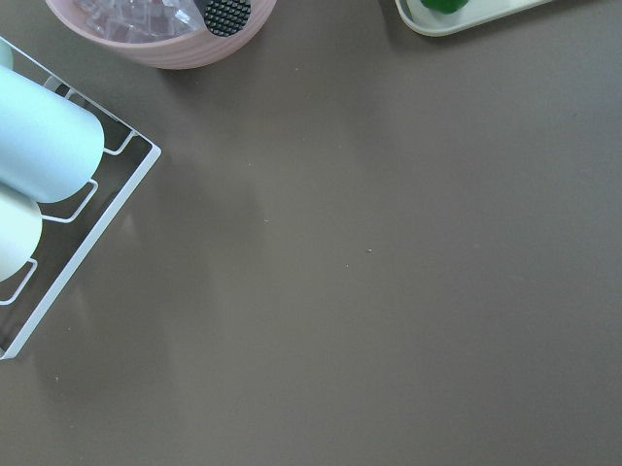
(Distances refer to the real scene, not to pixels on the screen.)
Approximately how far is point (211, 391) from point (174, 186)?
17.7 cm

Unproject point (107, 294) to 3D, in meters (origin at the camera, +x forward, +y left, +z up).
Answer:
(0.391, 0.176, -0.051)

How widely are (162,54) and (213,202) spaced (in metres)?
0.122

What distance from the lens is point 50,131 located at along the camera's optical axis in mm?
283

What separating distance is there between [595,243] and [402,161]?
6.26 inches

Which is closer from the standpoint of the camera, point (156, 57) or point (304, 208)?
point (156, 57)

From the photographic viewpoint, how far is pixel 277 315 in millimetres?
368

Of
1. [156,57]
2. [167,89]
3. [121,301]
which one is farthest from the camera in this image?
[167,89]

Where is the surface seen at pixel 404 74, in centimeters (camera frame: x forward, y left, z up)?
(38.5, -7.9, 13.8)

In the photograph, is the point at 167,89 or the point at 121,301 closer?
the point at 121,301

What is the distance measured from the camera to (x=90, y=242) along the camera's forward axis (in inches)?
15.54

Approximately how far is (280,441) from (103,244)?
0.739 feet

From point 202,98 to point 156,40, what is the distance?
0.062 metres

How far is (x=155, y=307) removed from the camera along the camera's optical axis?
15.08 inches

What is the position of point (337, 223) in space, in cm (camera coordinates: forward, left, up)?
(37.3, -2.2, 1.0)

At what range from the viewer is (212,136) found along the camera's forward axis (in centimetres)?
40.0

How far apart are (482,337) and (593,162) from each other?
0.163 metres

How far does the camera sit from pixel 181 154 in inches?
15.79

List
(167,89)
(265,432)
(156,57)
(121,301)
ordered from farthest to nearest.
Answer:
(167,89), (121,301), (265,432), (156,57)

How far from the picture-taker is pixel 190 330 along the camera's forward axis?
376mm

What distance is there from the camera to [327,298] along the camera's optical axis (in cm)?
36.5

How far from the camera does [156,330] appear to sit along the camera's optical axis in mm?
380

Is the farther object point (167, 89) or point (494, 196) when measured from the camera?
point (167, 89)
